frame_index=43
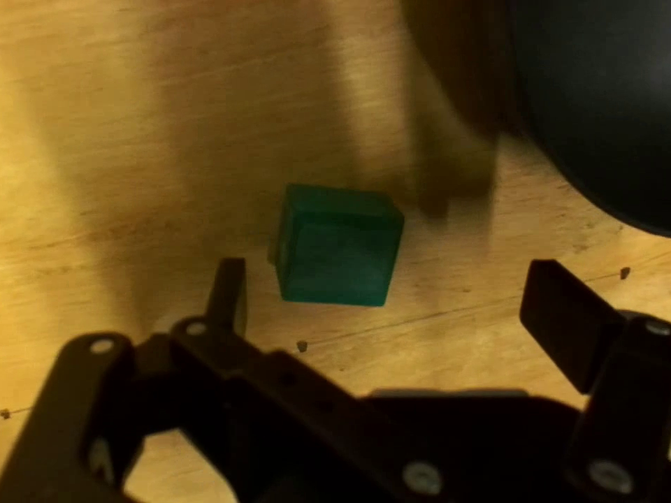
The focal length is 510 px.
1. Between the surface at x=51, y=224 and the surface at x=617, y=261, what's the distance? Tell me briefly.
It's about 24.1 cm.
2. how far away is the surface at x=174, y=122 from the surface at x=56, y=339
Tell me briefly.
Just about 10.8 cm.
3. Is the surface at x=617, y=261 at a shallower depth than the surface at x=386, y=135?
no
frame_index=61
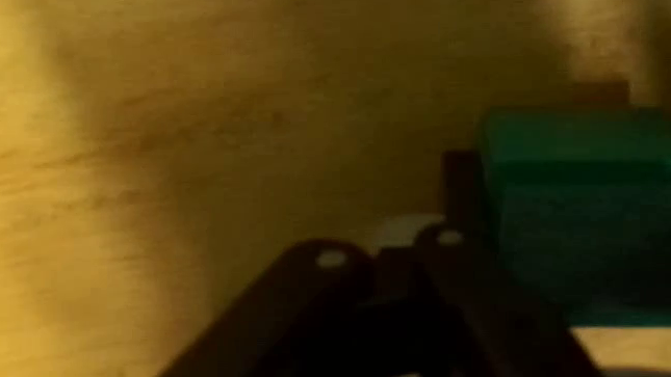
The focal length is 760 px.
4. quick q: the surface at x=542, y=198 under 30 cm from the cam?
yes
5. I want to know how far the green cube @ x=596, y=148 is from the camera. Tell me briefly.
Looks like 14.4 cm.
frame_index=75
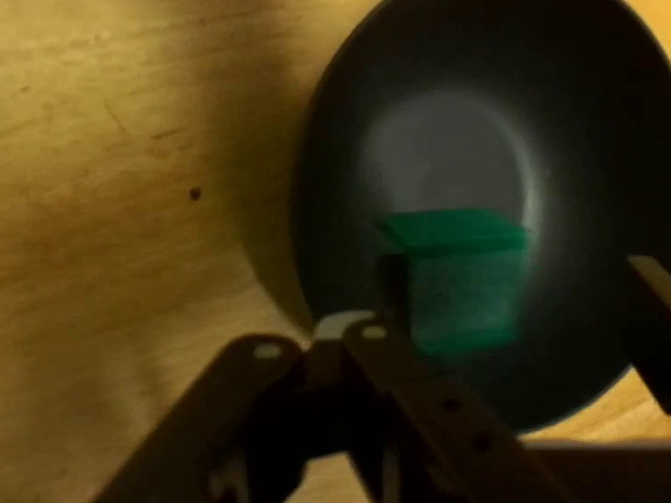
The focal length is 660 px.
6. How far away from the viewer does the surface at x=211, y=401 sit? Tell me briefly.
10.3 cm from the camera.
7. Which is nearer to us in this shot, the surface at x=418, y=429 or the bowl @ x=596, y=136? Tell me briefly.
The surface at x=418, y=429 is the nearer one.
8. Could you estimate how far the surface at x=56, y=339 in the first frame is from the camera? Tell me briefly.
21.3 cm or so.
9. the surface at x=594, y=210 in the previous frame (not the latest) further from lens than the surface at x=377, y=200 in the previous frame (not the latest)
no
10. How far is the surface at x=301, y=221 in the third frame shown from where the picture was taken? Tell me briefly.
Close to 26.4 cm.
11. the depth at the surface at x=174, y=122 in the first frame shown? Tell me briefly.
It's about 19.0 cm away.
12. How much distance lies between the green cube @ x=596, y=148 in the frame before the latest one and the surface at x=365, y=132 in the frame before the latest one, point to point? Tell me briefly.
I'd say 5.8 cm.
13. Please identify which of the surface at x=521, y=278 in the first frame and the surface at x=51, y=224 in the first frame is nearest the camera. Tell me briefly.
It looks like the surface at x=51, y=224 in the first frame is nearer.
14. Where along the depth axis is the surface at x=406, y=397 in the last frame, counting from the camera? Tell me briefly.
Around 9.5 cm.
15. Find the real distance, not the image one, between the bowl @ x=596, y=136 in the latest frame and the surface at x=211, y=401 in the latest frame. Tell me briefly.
It comes to 25.8 cm.
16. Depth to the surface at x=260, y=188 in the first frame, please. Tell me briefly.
Maybe 20.3 cm.
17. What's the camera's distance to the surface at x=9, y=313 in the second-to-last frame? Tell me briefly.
Somewhere near 20.5 cm.
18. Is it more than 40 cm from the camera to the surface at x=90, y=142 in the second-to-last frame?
no
